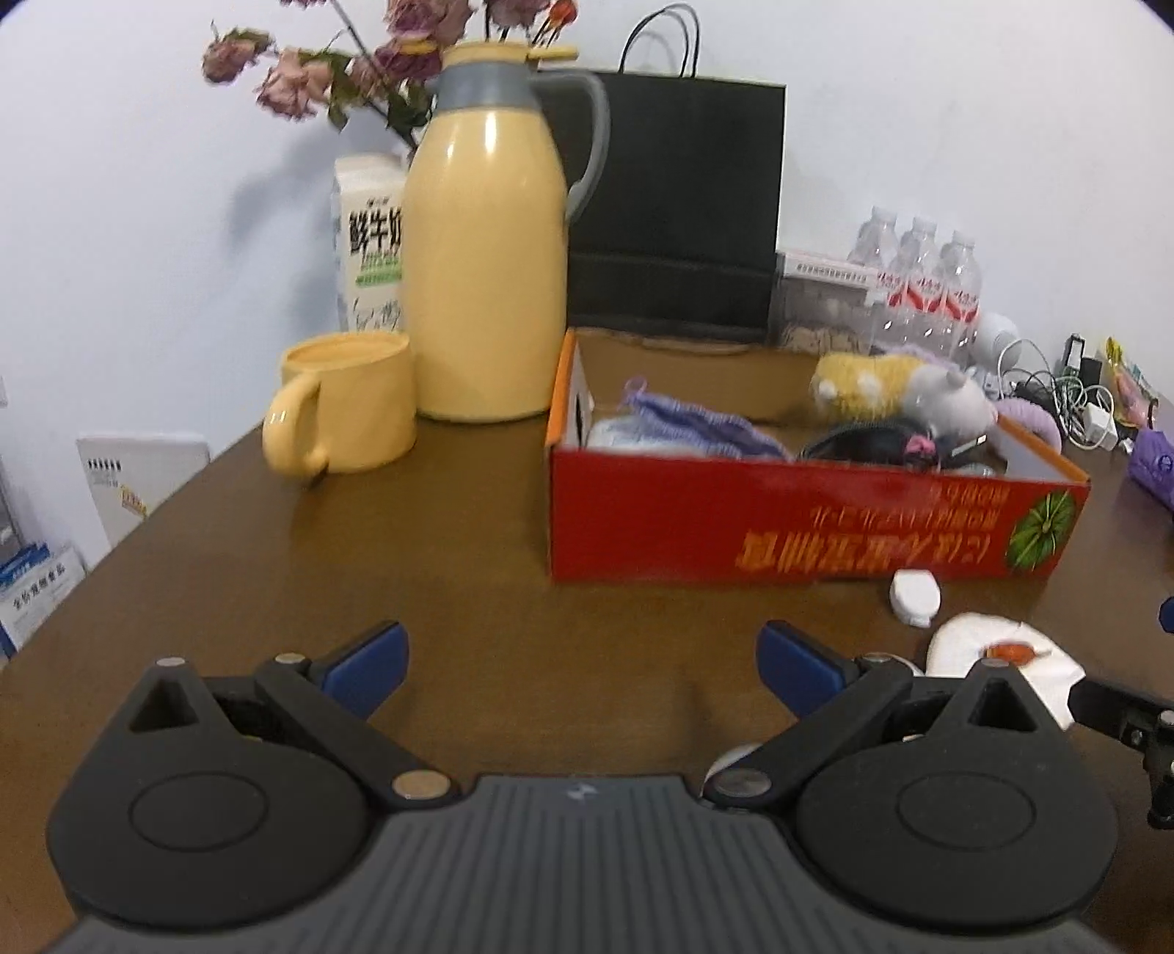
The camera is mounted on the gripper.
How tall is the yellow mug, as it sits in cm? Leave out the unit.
7.6
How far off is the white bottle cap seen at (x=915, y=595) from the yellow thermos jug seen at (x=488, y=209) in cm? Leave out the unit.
37.0
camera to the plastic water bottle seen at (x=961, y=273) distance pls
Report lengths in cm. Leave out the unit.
54.3
